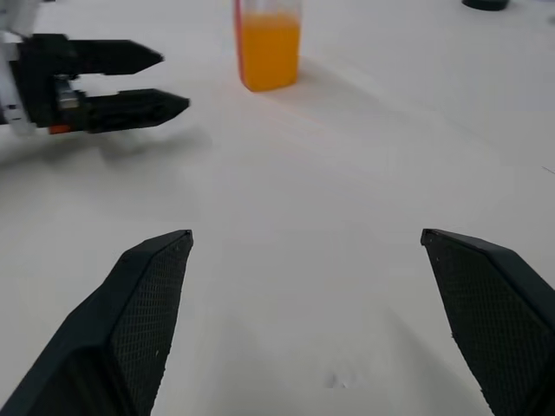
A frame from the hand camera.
Query: Please tell me the depth of pixel 65,167 as seen from the camera.
Result: 10.0 in.
Query: Hey, which is nearer the camera, pixel 535,392 or pixel 28,169?
Result: Pixel 535,392.
Query: Need to know if pixel 150,110 is further from the camera than pixel 133,289. Reply YES or NO.
Result: YES.
Query: camera to pixel 498,375 distance pls
Result: 2.7 in.
Query: how far is pixel 28,169 from pixel 150,110 in real life
Result: 4.0 in.
